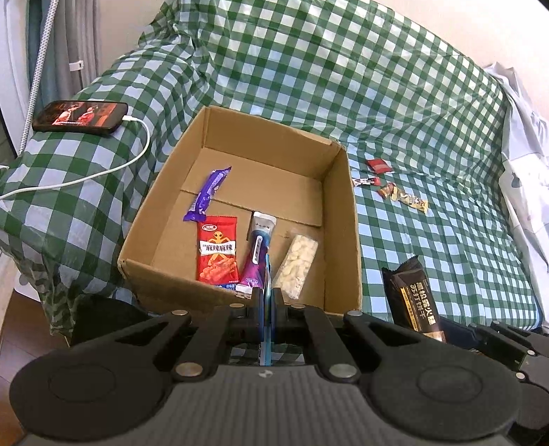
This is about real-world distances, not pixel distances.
Going straight from the spot at (155, 314) to the spot at (460, 277) covers 67.4 cm.
In this photo, of the spot at (460, 277) and the spot at (170, 309), the more distant one is the spot at (460, 277).
From the spot at (389, 66) to the spot at (414, 31) it is 16.1 cm.
The distance from the camera to the spot at (389, 66) is 62.4 cm.
From the lens, the spot at (414, 31) is about 54.8 cm away.
